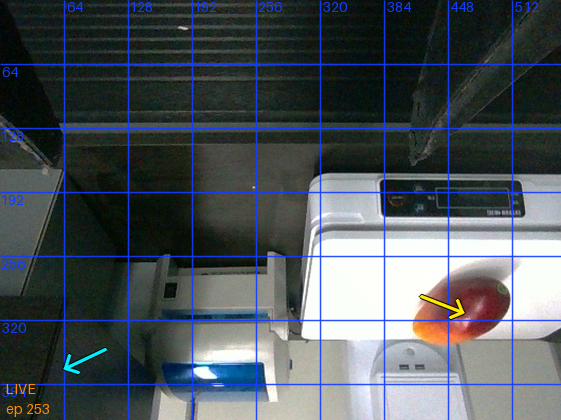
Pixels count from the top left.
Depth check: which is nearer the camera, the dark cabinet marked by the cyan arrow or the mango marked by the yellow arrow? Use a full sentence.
Of the two, the dark cabinet marked by the cyan arrow and the mango marked by the yellow arrow, the one nearest the camera is the dark cabinet.
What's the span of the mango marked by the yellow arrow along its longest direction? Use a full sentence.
Based on the photo, the length of the mango marked by the yellow arrow is estimated at 0.092 m.
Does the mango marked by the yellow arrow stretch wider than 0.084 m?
no
